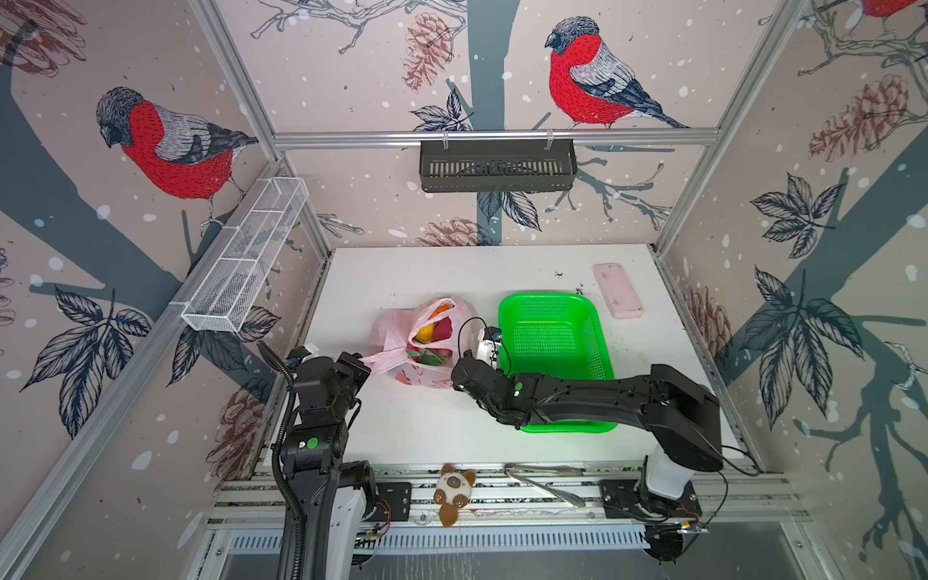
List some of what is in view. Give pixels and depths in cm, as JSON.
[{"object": "white wire mesh shelf", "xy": [237, 266], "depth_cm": 77.9}]
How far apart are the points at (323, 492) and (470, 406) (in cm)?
44.8
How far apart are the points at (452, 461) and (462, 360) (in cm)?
31.3
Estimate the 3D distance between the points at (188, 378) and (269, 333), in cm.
28.2
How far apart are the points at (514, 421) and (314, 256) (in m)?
0.985
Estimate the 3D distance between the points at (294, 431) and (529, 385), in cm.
37.9
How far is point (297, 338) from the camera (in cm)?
108.3
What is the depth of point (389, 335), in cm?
79.0
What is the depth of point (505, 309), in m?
0.977
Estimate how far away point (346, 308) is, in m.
1.089
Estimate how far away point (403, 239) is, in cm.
126.2
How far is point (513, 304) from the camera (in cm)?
99.0
